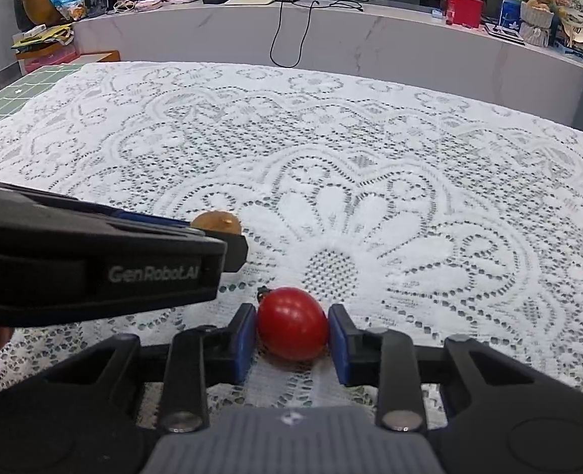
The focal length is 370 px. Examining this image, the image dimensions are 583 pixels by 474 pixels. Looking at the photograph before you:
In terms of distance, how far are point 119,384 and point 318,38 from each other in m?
1.48

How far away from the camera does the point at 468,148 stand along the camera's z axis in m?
0.29

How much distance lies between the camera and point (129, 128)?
31.9cm

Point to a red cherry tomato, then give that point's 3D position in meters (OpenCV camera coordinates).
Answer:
[293,329], at (0.001, 0.034, 0.135)

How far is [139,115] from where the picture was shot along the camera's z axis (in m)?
0.34

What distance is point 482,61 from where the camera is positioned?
116.2cm

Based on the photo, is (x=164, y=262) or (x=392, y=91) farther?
(x=392, y=91)

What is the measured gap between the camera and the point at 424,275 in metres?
0.20

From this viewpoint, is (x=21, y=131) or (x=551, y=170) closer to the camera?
(x=551, y=170)

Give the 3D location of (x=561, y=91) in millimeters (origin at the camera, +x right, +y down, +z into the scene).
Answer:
(1041, -548, 1101)

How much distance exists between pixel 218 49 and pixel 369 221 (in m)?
1.50

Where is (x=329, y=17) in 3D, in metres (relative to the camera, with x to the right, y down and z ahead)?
(0.143, -0.819, 1.244)

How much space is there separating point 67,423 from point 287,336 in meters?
0.09

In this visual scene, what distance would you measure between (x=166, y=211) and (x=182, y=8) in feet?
5.05

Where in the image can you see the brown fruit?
[218, 220]

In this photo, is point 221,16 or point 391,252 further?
point 221,16

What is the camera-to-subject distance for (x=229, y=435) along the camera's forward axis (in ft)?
0.17

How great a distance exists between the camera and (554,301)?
0.18m

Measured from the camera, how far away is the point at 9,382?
14.1 centimetres
